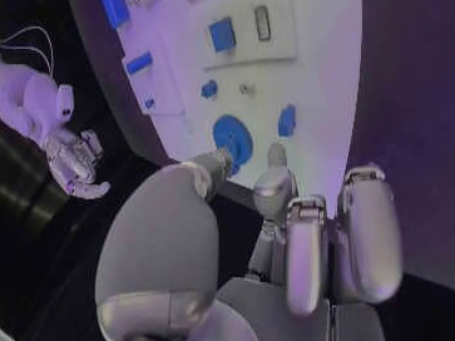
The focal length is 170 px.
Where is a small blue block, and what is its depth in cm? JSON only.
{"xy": [223, 36], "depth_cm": 13.4}
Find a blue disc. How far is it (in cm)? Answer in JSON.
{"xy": [230, 132], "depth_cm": 21.5}
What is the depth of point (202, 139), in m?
0.287
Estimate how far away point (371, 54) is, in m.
0.094
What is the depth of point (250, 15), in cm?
12.3
